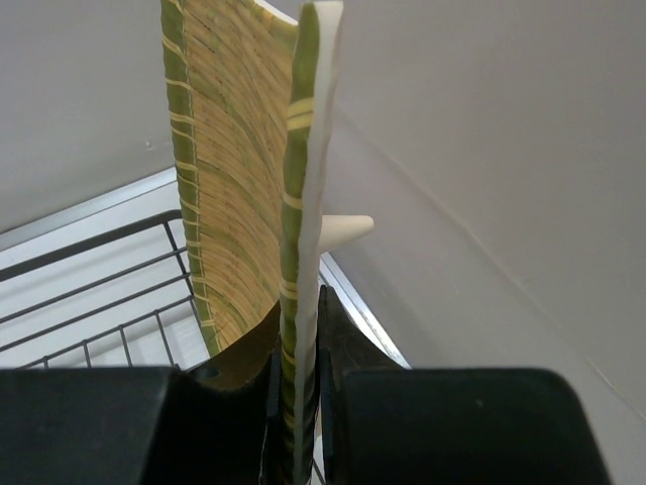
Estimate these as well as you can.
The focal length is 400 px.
Point (74, 99) lies at roughly 0.371 metres from the camera.
The camera depth at point (209, 183) is 0.200 metres.
The real-world distance between point (203, 178) and point (192, 240) is approximately 0.050 metres.
The distance between the camera and point (428, 196) comes out to 0.245 metres.
The z-distance from the camera to point (203, 178) is 0.200 metres.
The range from the camera to point (203, 195) is 0.208 metres.
